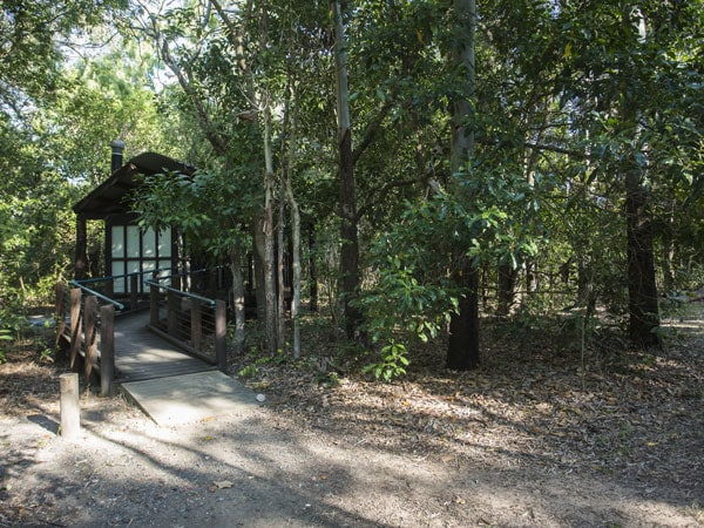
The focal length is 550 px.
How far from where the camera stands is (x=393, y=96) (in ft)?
24.1

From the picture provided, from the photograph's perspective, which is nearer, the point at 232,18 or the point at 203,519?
the point at 203,519

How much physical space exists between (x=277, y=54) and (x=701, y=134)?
5720 millimetres

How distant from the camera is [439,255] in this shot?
623cm

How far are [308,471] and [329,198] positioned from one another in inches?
248

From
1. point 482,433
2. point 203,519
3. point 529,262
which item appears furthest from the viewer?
point 529,262

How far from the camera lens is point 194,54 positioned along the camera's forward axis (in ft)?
31.6

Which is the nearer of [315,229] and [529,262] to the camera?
[529,262]

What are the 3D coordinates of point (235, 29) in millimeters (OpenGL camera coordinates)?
(-1895, 3799, -8898)

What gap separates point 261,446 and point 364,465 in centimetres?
108

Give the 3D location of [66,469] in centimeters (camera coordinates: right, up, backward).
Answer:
(-247, -178, -474)

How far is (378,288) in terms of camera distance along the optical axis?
6469 mm

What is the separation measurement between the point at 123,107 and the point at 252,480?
2071cm

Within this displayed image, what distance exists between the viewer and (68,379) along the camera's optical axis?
5.48 metres

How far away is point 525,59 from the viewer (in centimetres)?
713

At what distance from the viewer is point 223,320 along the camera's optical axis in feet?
25.2

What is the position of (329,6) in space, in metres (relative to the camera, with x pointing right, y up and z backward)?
(-0.34, 3.86, -8.21)

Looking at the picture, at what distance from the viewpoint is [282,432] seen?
5.58m

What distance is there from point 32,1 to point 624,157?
11789mm

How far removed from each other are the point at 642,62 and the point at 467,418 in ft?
14.1

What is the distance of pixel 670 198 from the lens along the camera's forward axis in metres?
6.63

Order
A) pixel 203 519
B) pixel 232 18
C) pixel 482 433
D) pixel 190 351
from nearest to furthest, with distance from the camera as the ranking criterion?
pixel 203 519 → pixel 482 433 → pixel 190 351 → pixel 232 18

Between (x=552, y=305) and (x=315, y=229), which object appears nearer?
(x=552, y=305)
